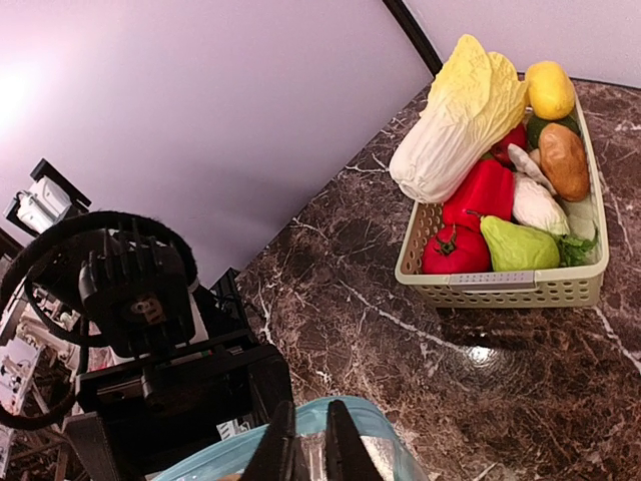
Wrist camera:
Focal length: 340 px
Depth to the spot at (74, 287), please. Around 17.4 cm.
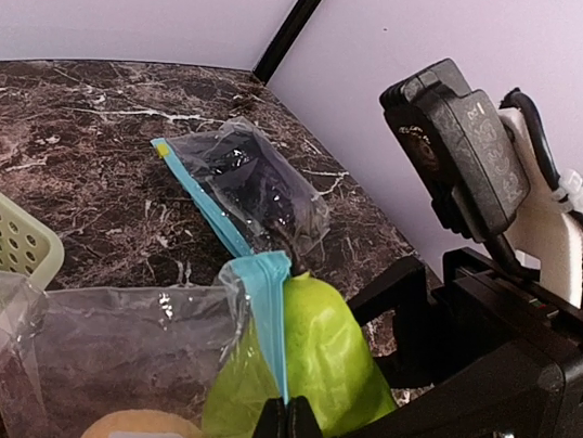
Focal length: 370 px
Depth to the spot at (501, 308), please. Around 10.6 cm.
